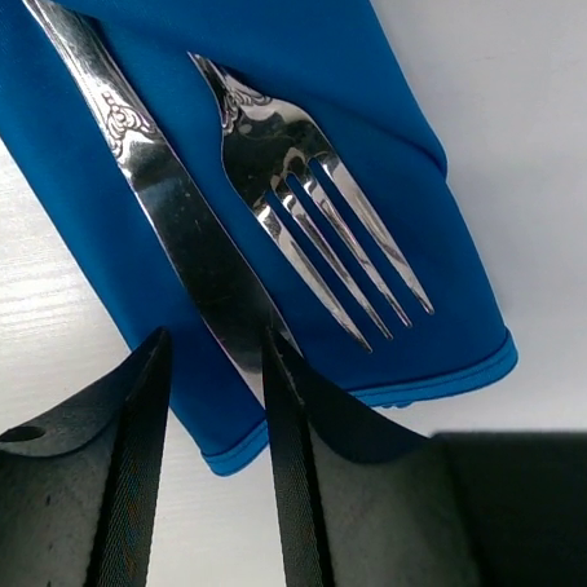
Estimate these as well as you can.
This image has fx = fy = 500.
In the pointing direction, the distance still to close between the jaws and the fork at (270, 140) is 31 mm.
Moving straight along its axis, the tool tip reaches the level of the napkin at (296, 30) after 41 mm.
Centering the tool tip on the napkin at (296, 30) calls for a sideways translation of 21 mm right.
